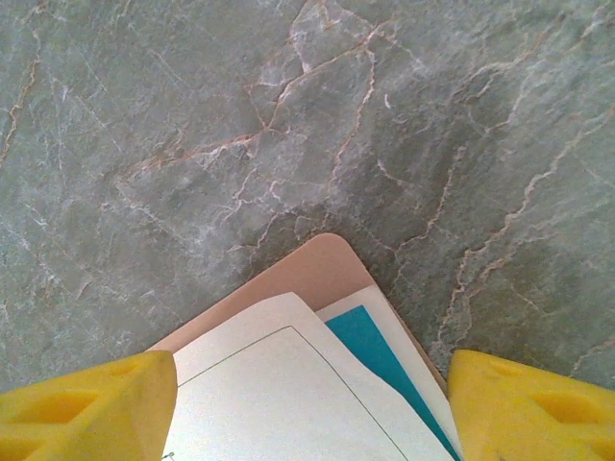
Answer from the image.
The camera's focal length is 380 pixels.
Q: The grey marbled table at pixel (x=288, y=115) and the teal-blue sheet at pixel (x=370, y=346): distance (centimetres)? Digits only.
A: 6.3
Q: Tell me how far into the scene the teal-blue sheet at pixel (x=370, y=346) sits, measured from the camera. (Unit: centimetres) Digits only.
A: 9.9
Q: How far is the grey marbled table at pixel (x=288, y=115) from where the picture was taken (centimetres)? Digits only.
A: 9.2
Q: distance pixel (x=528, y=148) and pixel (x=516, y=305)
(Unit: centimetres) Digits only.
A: 3.6
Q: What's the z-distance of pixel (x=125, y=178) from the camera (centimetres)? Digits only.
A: 10.8
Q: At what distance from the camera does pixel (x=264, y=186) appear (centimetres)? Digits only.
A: 9.8
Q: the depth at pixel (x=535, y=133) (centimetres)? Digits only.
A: 7.8
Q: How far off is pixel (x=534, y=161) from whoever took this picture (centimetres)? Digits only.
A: 8.0
